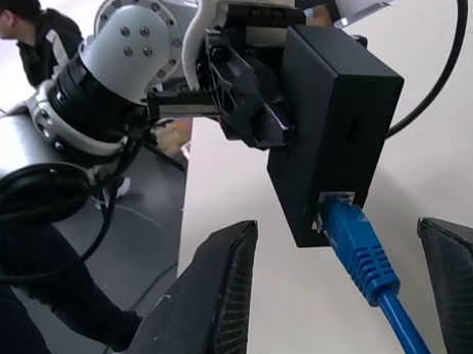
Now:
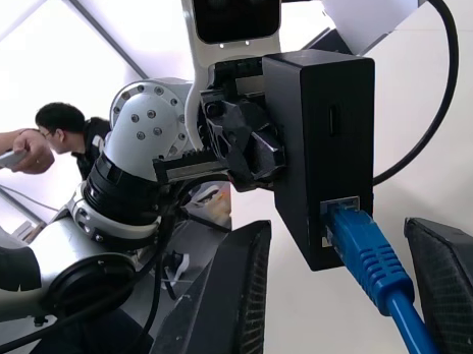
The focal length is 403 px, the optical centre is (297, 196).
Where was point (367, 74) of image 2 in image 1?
moved
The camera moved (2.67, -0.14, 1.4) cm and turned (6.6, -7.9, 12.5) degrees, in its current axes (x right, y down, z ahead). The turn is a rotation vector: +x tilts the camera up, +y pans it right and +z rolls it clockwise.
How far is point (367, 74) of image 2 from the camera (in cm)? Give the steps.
In image 1: it moved, so can't triangulate
Estimated depth ~ 11.1 cm
